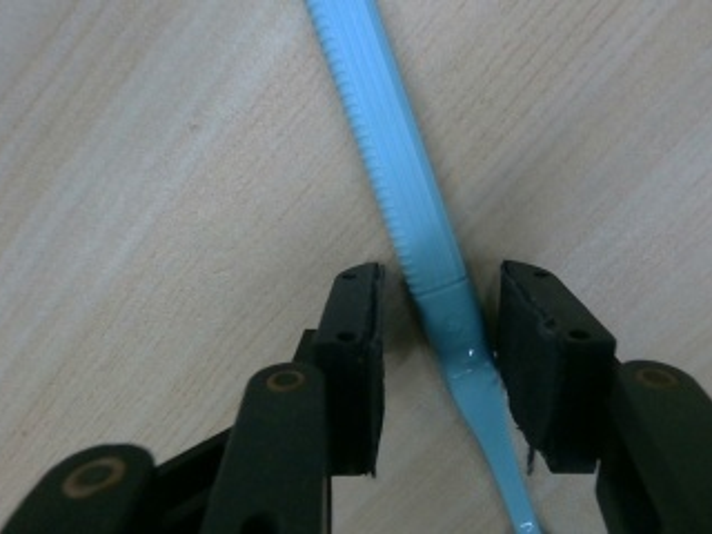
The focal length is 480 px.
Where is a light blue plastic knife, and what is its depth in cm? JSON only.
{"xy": [352, 36], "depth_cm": 8.3}
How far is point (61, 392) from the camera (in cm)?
11.4
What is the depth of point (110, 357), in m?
0.112
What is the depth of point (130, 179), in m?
0.102
